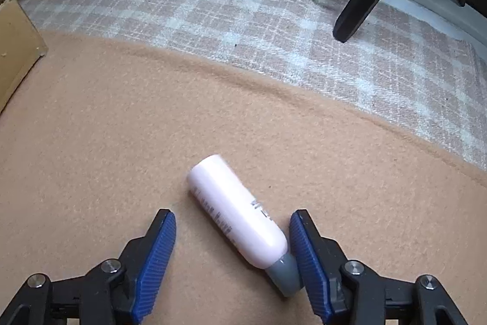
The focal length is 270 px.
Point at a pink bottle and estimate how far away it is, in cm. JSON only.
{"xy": [237, 214], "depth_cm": 10.7}
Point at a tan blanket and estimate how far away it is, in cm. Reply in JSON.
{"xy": [102, 149], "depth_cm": 14.1}
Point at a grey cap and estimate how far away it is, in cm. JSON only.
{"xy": [285, 274], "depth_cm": 10.1}
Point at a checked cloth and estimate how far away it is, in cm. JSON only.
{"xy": [274, 29], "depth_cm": 17.7}
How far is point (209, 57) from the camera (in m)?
0.166
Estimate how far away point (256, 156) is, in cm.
13.8
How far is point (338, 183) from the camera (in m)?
0.131
